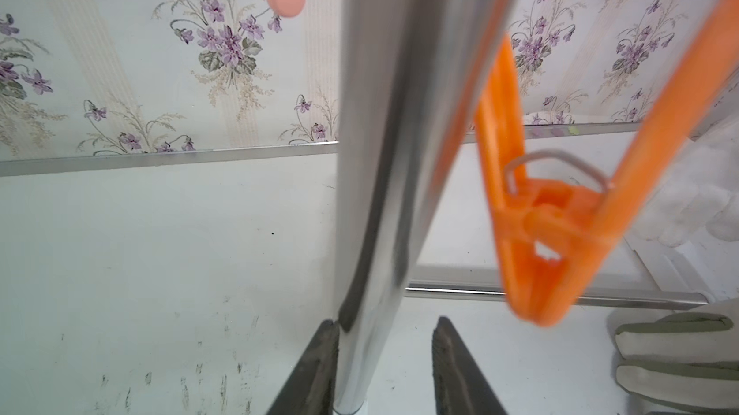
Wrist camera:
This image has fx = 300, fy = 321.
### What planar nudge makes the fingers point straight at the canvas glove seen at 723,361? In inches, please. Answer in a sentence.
Go 11.0 inches right and 6.3 inches down.

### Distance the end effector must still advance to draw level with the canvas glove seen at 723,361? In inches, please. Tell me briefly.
Roughly 3.4 inches.

